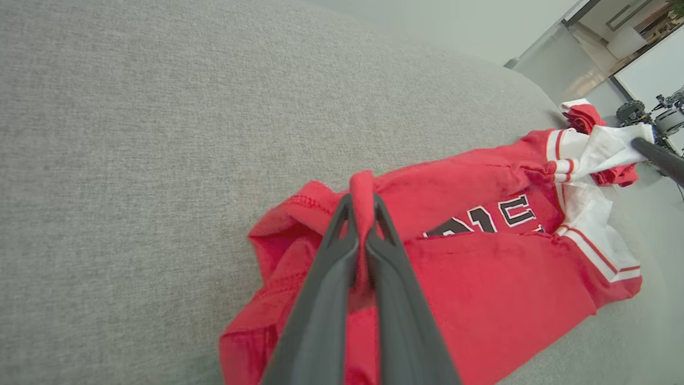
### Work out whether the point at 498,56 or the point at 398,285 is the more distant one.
The point at 498,56.

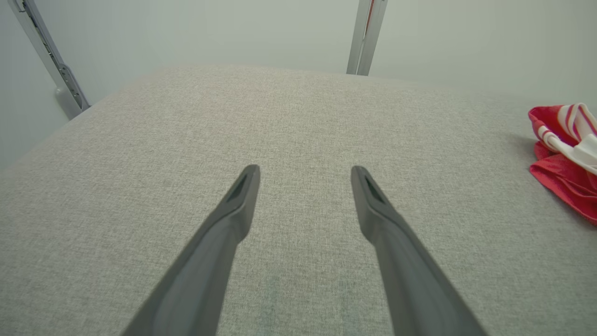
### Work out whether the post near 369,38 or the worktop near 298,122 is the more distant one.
The post.

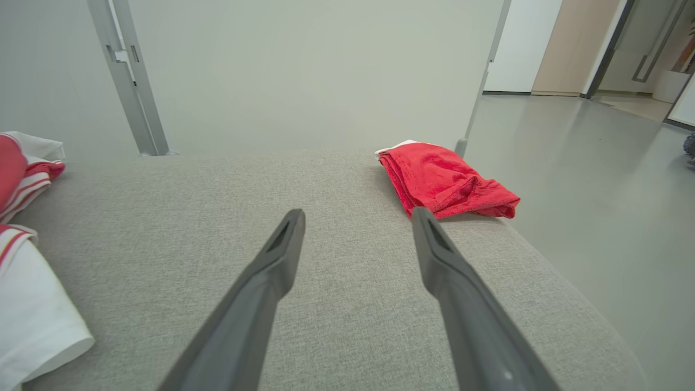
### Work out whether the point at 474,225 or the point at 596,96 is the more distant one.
The point at 596,96.

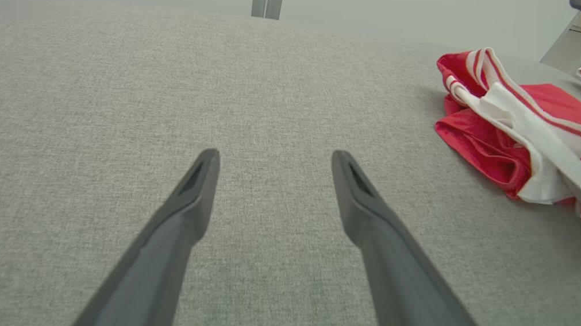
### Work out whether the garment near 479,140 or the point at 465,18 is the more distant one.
The point at 465,18.

